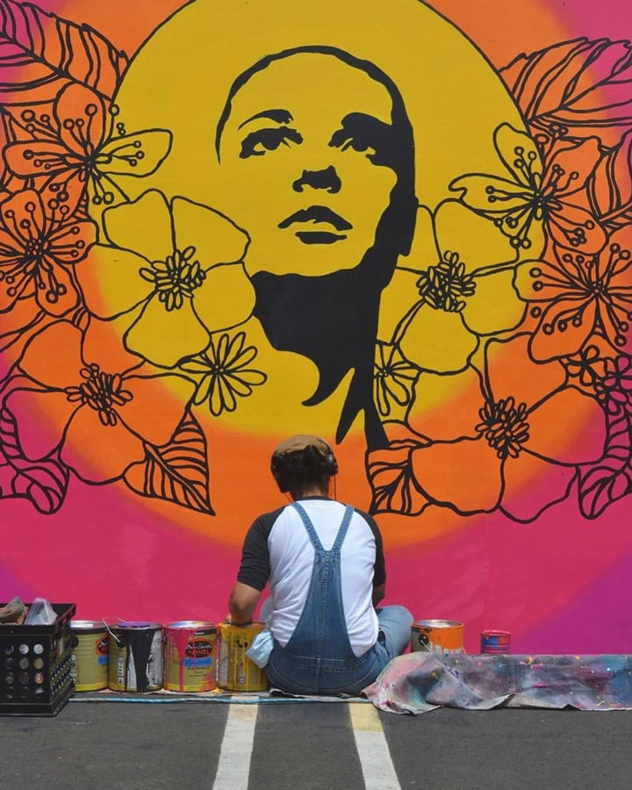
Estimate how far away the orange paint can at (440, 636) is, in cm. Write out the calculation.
Endpoints: (411, 636), (464, 636)
Physical span ~ 24.3 cm
Apparent span = 464 - 411 = 53 px
Focal length ~ 1150 px
Distance = focal length * physical span / apparent span = 1150 * 24.3 / 53 = 527.3 cm
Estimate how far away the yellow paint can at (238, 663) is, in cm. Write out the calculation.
Endpoints: (242, 626), (242, 692)
Physical span ~ 29.4 cm
Apparent span = 692 - 626 = 66 px
Distance = focal length * physical span / apparent span = 1150 * 29.4 / 66 = 512.3 cm
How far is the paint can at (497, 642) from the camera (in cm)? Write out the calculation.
Endpoints: (480, 642), (510, 642)
Physical span ~ 14.2 cm
Apparent span = 510 - 480 = 30 px
Distance = focal length * physical span / apparent span = 1150 * 14.2 / 30 = 544.3 cm
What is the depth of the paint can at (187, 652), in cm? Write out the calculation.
Endpoints: (190, 621), (190, 693)
Physical span ~ 32.0 cm
Apparent span = 693 - 621 = 72 px
Distance = focal length * physical span / apparent span = 1150 * 32.0 / 72 = 511.1 cm
